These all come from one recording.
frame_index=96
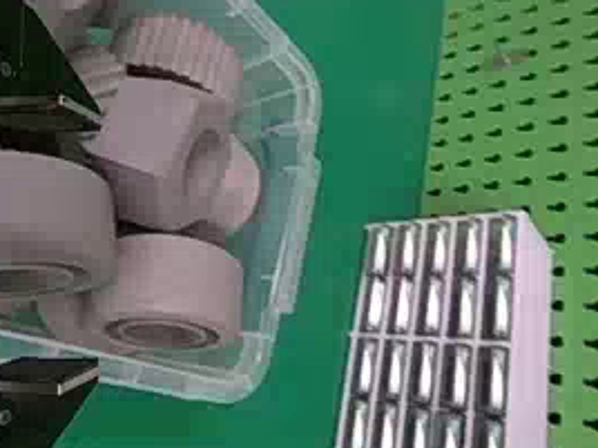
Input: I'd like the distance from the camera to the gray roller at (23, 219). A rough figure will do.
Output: About 220 mm
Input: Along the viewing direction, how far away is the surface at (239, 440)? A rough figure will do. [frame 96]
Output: About 496 mm
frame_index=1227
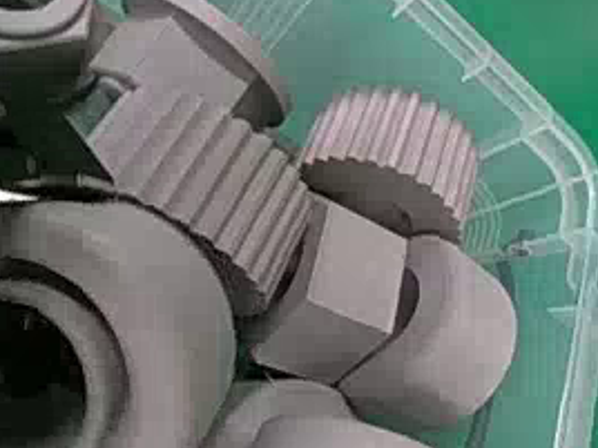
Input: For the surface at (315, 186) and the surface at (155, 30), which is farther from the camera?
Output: The surface at (315, 186)
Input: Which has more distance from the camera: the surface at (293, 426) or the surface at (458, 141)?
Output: The surface at (458, 141)
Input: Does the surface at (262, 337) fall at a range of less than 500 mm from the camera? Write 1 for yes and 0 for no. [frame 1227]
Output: 1
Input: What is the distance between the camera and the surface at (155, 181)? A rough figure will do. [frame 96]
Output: About 273 mm
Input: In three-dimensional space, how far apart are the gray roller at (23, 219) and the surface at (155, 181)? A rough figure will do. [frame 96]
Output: About 72 mm
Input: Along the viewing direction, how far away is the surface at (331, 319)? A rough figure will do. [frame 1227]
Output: About 215 mm
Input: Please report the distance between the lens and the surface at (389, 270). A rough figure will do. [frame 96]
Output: About 657 mm
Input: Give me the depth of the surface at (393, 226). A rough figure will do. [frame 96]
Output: About 684 mm
